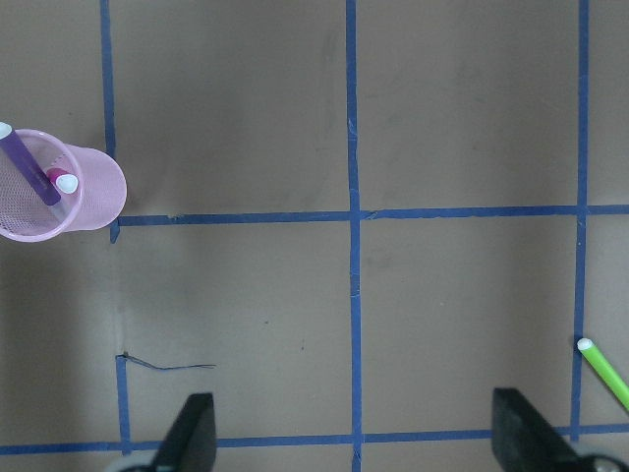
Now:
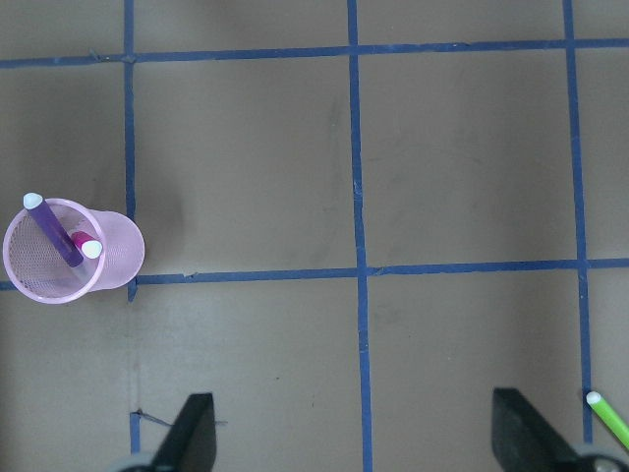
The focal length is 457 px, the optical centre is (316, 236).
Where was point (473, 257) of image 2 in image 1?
[470, 201]
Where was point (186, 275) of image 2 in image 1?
[170, 217]
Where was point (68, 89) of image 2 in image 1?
[38, 13]
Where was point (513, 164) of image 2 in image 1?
[516, 104]
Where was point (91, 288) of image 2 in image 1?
[70, 227]
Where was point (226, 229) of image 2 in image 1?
[213, 169]
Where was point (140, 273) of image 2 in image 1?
[122, 214]
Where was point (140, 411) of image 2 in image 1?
[125, 354]
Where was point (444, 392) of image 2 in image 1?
[435, 338]
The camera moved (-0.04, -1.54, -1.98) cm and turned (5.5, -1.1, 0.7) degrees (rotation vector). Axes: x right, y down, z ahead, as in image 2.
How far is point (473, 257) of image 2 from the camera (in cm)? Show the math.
Match in image 1: (470, 201)
Lens distortion: small
Corrected for the turn = (470, 201) rotated by (-5.5, 1.1, -0.7) degrees = (479, 243)
Shift in y = 243 − 257 = -14 px
Pixels from centre = 243 − 236 = 7 px
Depth = (focal length × move down − pixels from centre × move ahead) ÷ shift = (457 × (-1.54) − 7 × (-1.98)) ÷ (-14) = (-703.78 − (-13.86)) ÷ (-14) = -689.92 ÷ (-14) = 49.3 cm
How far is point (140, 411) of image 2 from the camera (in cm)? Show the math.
Match in image 1: (125, 354)
Lens distortion: small
Corrected for the turn = (125, 354) rotated by (-5.5, 1.1, -0.7) degrees = (131, 403)
Shift in x = 131 − 140 = -9 px, too small to triangulate
Depth ≈ 48.8 cm
